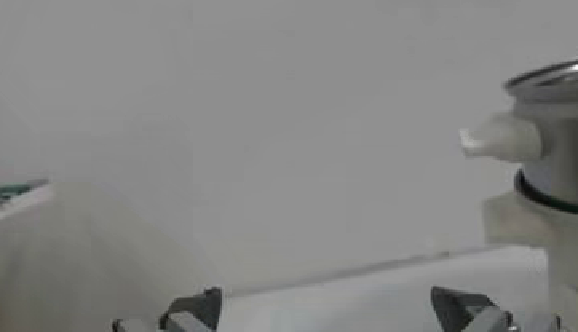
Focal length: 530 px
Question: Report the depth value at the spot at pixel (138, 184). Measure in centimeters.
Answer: 73.1

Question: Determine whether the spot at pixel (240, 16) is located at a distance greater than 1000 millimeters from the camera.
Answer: No

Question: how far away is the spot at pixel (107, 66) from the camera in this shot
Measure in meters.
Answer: 0.709

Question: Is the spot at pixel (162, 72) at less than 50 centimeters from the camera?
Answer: No

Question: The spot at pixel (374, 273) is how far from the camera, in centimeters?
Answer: 67.5

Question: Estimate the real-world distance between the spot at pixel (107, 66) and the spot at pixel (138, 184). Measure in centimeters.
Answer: 16.4

